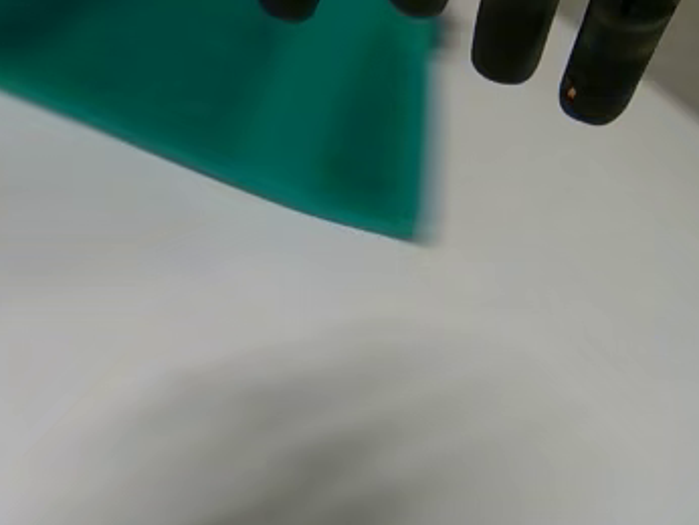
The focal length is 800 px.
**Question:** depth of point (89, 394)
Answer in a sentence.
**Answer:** I'd estimate 25.9 centimetres.

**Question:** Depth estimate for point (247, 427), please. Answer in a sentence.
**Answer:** Point (247, 427) sits about 27.4 centimetres away.

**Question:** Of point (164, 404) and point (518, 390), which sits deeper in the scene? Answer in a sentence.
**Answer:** Point (518, 390) is further.

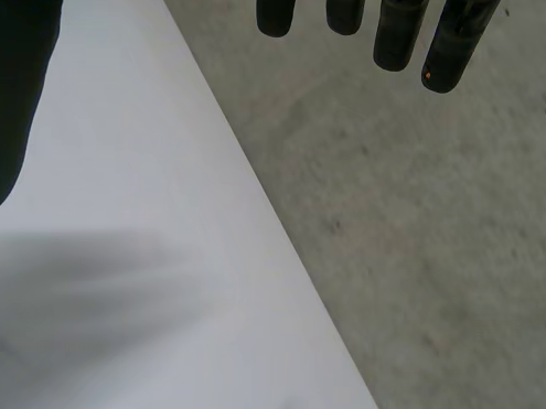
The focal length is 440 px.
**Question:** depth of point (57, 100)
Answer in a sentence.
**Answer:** I'd estimate 34.0 centimetres.

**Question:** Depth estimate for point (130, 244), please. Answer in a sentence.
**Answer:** Point (130, 244) sits about 32.7 centimetres away.

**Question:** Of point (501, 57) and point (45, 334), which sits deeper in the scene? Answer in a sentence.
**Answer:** Point (501, 57) is further.

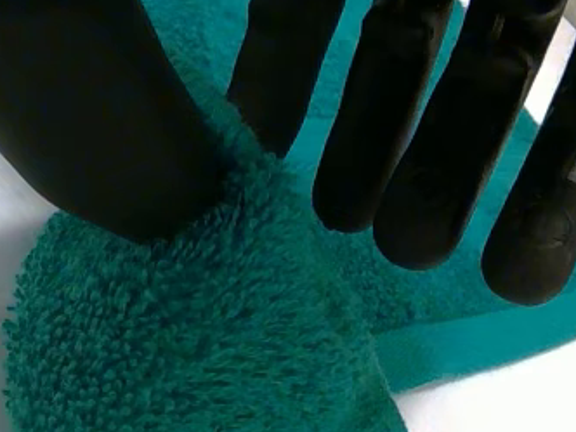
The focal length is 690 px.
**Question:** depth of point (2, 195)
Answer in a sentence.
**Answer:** I'd estimate 15.7 centimetres.

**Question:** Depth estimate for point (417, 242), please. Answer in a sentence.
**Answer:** Point (417, 242) sits about 12.3 centimetres away.

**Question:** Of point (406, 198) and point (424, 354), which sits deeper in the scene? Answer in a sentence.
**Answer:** Point (424, 354) is further.

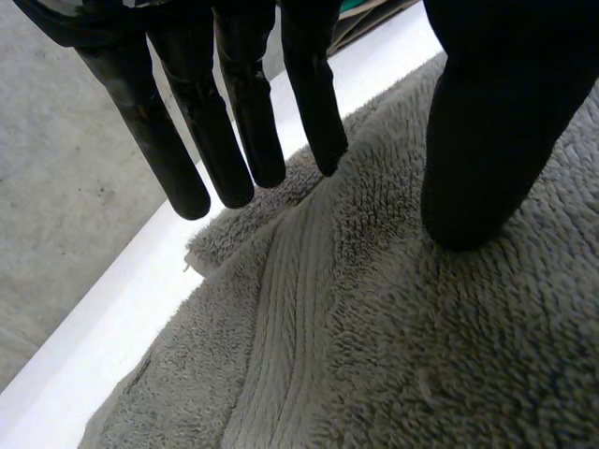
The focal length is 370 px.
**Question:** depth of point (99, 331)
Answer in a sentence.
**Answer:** I'd estimate 32.0 centimetres.

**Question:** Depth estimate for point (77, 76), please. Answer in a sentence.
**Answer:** Point (77, 76) sits about 54.1 centimetres away.

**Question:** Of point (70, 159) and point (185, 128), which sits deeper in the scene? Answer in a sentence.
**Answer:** Point (185, 128) is further.

